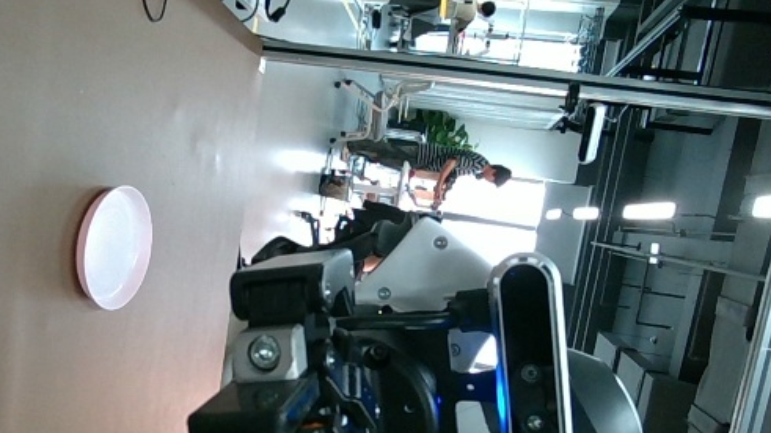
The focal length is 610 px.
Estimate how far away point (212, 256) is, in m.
1.329
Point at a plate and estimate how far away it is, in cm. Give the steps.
Position in the image: (116, 229)
Endpoints: (102, 307), (126, 185)
Apparent size = √((126 - 102)² + (307 - 185)²) = 124 px
Actual size ≈ 18.4 cm
Depth = focal length × actual size / apparent size = 610 × 18.4 / 124 = 90.5 cm
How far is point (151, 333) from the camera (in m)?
1.101
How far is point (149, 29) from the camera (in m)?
0.913
